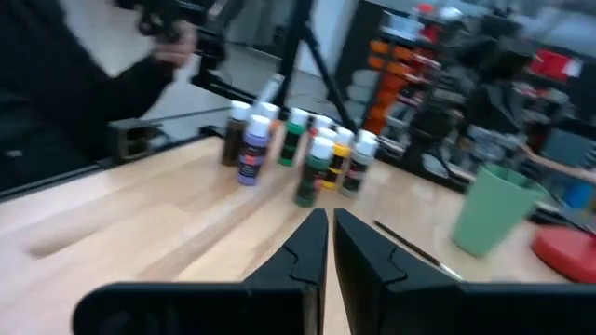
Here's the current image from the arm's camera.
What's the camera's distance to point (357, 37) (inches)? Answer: 140.0 inches
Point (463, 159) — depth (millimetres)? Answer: 2115 millimetres
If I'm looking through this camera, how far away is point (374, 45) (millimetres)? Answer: 2467 millimetres
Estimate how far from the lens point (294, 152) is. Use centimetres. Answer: 53.4 centimetres
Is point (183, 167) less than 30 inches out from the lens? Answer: yes
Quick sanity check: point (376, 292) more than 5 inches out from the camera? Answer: no
